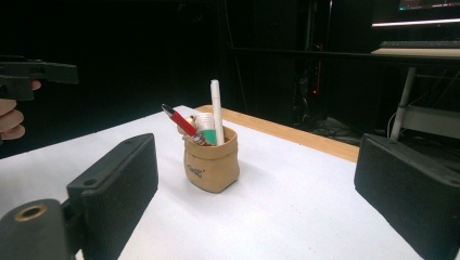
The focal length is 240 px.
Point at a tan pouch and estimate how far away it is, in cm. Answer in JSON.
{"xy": [212, 165], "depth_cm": 31.9}
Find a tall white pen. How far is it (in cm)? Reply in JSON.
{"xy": [215, 82], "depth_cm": 37.0}
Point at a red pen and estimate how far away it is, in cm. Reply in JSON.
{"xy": [173, 114], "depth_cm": 28.3}
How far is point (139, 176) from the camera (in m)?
0.083
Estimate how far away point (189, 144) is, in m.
0.326
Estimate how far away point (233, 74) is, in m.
1.590
